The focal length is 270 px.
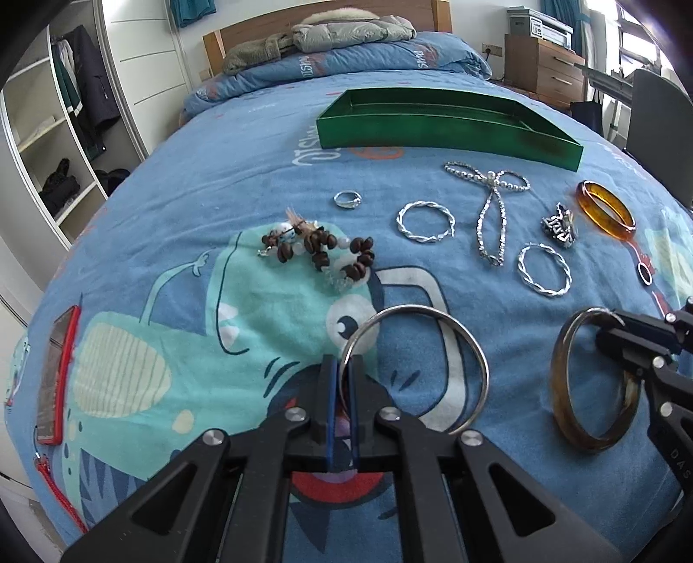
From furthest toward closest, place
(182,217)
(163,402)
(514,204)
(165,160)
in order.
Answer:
1. (165,160)
2. (182,217)
3. (514,204)
4. (163,402)

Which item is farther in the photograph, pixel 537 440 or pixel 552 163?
pixel 552 163

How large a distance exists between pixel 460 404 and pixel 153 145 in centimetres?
162.1

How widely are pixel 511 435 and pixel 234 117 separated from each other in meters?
0.744

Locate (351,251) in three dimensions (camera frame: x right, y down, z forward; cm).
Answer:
(0.5, -2.3, 15.0)

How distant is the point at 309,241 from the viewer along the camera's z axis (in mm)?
150

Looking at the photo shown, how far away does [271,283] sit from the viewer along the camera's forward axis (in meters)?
0.153

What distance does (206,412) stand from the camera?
114 millimetres

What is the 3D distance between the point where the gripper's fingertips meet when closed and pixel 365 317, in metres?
0.025

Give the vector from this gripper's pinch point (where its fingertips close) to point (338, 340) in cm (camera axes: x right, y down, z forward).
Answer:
(-0.2, -1.1, -0.2)

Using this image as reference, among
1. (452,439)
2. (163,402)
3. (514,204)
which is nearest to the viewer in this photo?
(452,439)

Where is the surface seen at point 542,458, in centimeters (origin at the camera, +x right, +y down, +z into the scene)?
(8.9, 7.4, 7.5)

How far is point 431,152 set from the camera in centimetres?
22.2

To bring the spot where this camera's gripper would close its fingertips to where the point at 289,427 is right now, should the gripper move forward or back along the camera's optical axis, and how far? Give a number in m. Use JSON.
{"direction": "back", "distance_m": 0.059}

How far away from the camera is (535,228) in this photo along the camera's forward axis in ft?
0.489

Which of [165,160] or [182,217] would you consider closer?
[182,217]

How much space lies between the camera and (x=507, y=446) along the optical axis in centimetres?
8.5

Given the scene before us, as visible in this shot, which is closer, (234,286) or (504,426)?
(504,426)

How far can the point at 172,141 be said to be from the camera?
59.4 centimetres

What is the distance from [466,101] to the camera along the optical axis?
32.8 cm

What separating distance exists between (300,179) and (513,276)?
7.28 inches

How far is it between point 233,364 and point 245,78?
136.3 centimetres

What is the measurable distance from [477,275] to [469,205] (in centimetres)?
6.4

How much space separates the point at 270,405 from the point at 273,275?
0.076 meters

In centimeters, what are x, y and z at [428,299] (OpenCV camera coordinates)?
(4.4, 0.4, 13.4)

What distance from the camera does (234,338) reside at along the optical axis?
13.7 centimetres

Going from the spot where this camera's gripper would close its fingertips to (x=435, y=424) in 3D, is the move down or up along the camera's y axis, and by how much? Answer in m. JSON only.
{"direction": "down", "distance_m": 0.023}
